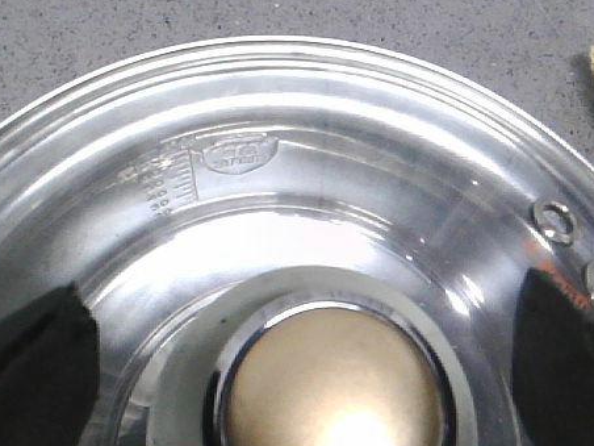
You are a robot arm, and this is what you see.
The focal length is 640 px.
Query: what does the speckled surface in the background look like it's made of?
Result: it looks like stone or a stone-like countertop material.
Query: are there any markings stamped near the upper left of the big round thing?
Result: yes, there's a stamped emblem with some small lines and characters beside it.
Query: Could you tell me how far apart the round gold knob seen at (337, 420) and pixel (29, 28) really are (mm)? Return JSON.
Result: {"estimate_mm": 329}
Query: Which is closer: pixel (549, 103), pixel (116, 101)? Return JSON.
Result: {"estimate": "pixel (116, 101)"}
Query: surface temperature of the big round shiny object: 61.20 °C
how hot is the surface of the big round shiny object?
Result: 61.20 °c
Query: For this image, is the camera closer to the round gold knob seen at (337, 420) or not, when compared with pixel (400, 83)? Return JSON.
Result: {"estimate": true}
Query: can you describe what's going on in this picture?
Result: a big round shiny object fills most of the view, with a raised round part near the bottom that has a tan-gold top. it's sitting on a speckled grey surface, and dark blurry shapes poke in from the left and right edges.
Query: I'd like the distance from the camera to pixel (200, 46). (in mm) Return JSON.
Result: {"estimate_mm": 202}
